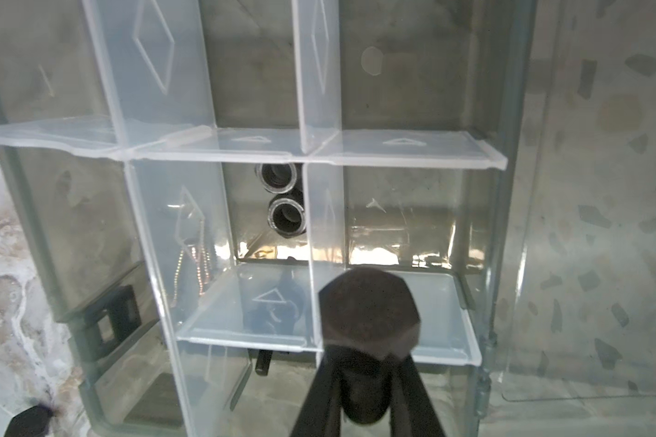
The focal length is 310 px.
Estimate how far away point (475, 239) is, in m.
0.165
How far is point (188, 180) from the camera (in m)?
0.138
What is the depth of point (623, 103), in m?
0.138
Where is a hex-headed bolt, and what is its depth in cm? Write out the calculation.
Location: (27, 429)
Edge pixels: (11, 419), (45, 434)
Span in the image = √((45 - 11)² + (434 - 419)²) = 37 px
Real span ≈ 2.7 cm
Depth = focal length × real span / span in the image = 310 × 2.7 / 37 = 22.6 cm
